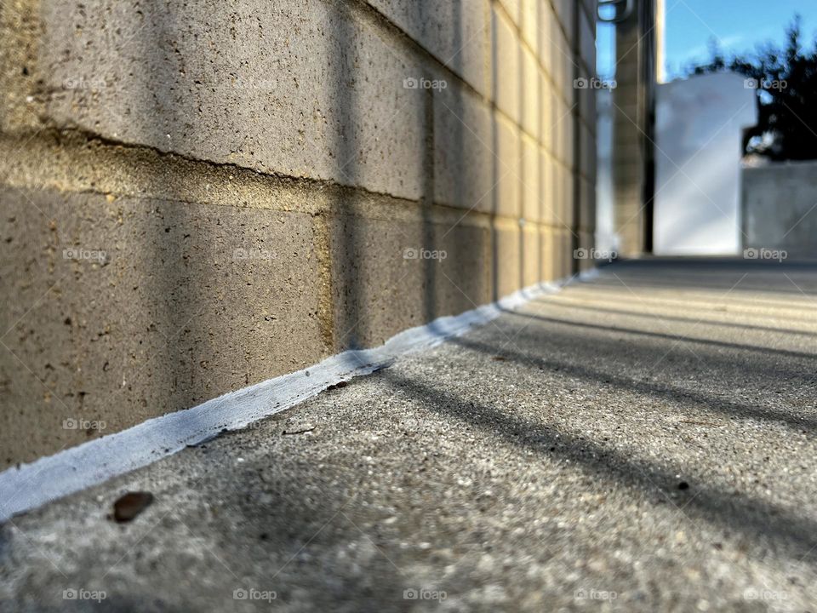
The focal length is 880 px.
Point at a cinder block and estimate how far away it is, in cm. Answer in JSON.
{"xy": [403, 272], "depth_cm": 108.3}
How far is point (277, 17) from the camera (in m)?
0.833
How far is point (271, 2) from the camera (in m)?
0.824
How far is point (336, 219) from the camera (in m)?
0.933
